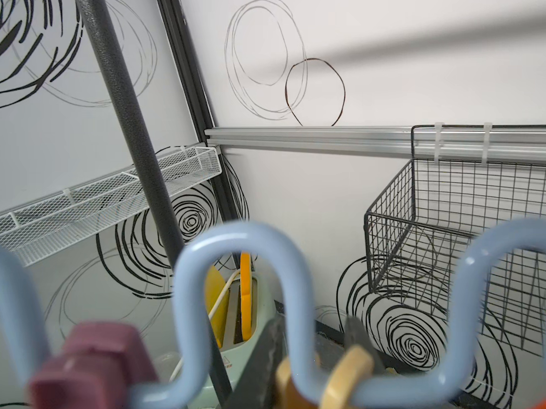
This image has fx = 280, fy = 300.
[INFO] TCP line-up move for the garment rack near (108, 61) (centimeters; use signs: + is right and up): -14, +6
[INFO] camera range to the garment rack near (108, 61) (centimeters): 19
